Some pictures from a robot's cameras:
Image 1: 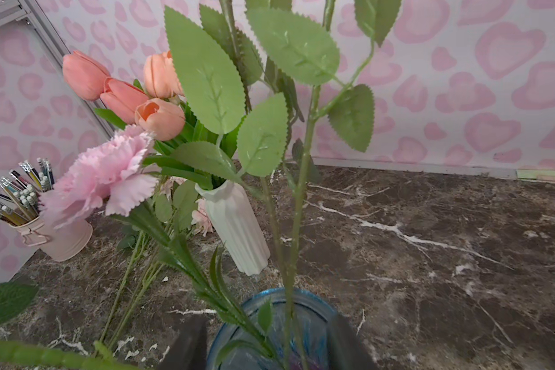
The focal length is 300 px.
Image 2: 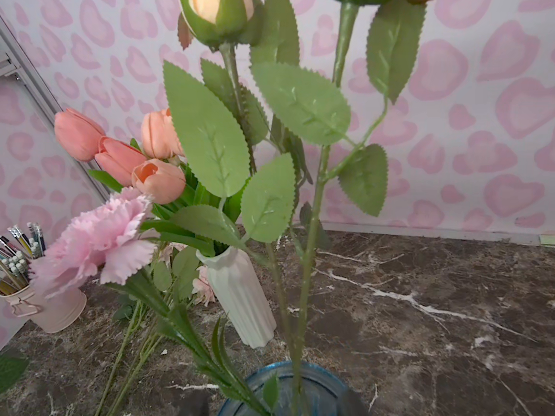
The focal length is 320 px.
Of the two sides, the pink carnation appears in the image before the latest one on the left.
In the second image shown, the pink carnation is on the left.
